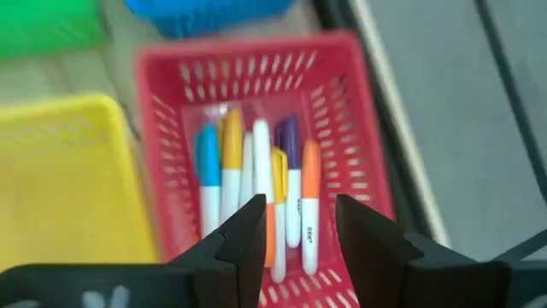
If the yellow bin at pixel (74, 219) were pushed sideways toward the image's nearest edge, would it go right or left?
left
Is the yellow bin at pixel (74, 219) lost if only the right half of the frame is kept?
yes
